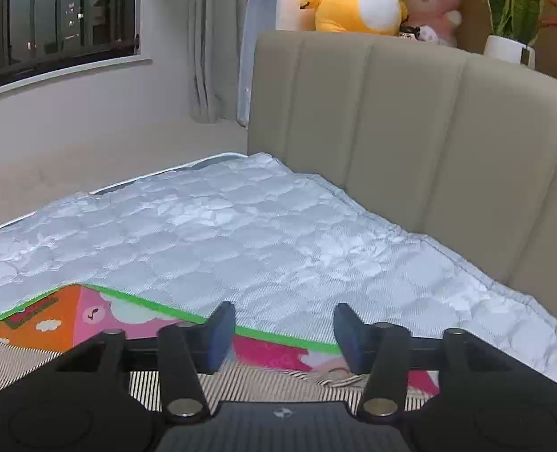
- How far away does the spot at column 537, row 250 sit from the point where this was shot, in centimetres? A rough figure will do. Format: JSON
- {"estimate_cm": 37}
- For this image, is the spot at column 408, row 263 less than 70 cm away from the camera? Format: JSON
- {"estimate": true}
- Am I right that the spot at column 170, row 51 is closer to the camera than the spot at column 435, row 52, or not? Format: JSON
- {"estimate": false}
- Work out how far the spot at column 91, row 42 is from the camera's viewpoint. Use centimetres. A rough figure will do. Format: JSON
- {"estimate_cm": 110}
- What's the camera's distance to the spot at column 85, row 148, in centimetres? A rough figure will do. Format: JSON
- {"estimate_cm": 124}
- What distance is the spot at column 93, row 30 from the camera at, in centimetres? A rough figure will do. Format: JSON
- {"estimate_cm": 108}
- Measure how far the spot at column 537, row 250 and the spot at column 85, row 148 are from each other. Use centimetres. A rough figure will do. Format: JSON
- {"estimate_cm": 153}
